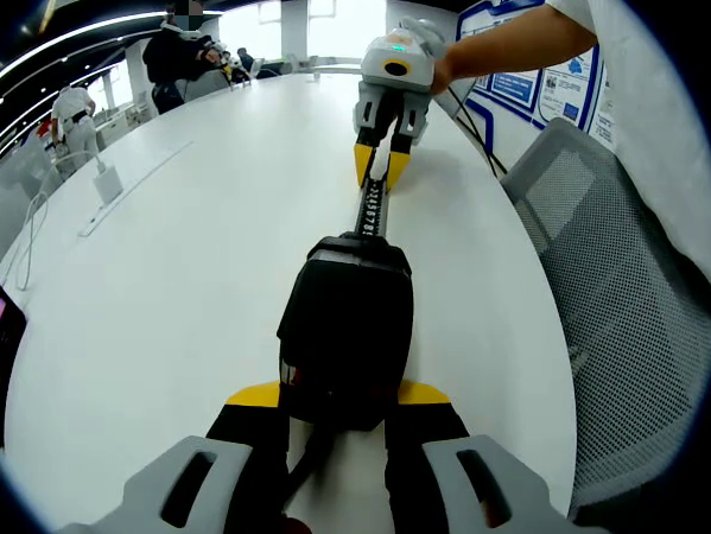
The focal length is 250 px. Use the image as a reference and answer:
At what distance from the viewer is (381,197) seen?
0.255 m

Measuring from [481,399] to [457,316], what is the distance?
0.066 meters

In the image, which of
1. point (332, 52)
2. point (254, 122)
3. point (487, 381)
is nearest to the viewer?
point (487, 381)

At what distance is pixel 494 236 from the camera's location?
250 millimetres

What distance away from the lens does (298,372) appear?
7.3cm

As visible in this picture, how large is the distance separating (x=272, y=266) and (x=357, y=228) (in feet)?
0.263

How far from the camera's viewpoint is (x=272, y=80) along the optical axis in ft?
3.773

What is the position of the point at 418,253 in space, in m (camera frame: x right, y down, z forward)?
(0.056, -0.012, 0.220)

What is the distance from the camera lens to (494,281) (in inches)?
8.04

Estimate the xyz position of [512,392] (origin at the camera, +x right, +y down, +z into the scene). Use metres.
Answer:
(0.112, 0.088, 0.136)

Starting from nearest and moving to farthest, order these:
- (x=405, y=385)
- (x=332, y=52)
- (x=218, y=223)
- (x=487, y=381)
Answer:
(x=405, y=385) → (x=487, y=381) → (x=218, y=223) → (x=332, y=52)

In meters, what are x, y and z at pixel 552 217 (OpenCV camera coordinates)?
(0.270, -0.067, 0.260)

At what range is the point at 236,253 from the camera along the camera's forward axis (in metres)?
0.205

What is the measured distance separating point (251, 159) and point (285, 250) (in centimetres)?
21.3

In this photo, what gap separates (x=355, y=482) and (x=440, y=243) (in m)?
0.211

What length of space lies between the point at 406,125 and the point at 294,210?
15.7 centimetres

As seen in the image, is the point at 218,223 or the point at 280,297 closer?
the point at 280,297

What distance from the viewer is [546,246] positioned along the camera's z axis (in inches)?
10.24

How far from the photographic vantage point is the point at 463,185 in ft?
1.043

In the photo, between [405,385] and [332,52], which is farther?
[332,52]

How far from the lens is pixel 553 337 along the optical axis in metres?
0.165

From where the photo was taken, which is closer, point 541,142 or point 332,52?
point 541,142

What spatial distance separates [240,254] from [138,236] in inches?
6.02
